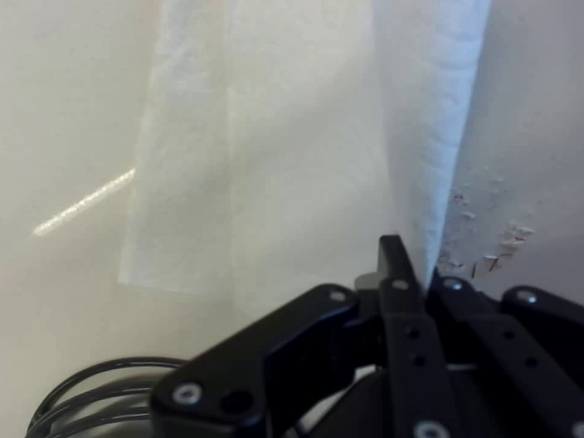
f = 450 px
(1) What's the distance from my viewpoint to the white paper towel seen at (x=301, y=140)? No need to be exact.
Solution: I'd estimate 19 centimeters.
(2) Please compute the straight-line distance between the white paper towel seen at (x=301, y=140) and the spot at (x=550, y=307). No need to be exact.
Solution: Straight line: 11 centimeters.
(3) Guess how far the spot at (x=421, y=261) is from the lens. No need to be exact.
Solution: 14 centimeters from the camera.
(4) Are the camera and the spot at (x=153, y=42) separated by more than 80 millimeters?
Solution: Yes.
